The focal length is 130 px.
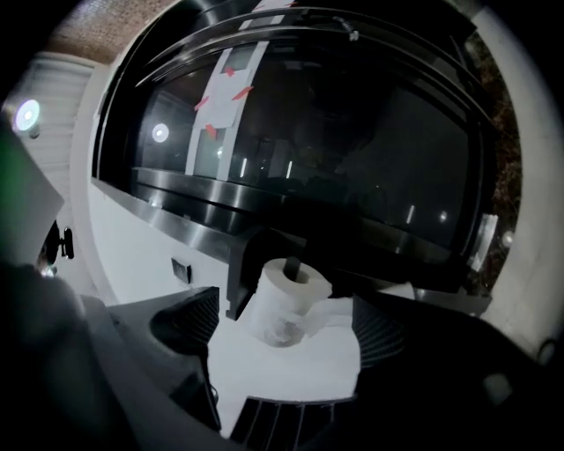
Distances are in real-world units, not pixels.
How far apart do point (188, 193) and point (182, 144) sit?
0.835 ft

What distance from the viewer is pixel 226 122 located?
43.5cm

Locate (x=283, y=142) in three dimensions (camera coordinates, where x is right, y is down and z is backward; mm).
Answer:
(1, -284, -414)

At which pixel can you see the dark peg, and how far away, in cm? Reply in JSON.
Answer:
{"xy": [293, 264], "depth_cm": 19.2}

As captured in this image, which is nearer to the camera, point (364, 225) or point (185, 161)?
point (364, 225)

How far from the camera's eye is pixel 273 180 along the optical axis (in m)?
0.45

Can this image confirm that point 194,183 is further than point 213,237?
Yes

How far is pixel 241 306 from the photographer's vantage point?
0.725 feet

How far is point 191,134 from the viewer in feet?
1.55

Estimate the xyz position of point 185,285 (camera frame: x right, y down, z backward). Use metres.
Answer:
(-0.363, 0.228, -0.403)

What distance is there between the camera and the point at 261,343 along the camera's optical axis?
0.39 meters

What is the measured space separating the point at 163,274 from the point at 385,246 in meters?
0.89

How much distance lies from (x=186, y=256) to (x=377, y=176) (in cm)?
68.2

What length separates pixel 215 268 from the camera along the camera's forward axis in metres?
0.35

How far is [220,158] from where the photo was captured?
474 millimetres

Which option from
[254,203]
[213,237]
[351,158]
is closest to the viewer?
[213,237]

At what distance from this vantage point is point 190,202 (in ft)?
1.67

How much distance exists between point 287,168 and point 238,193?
0.666ft
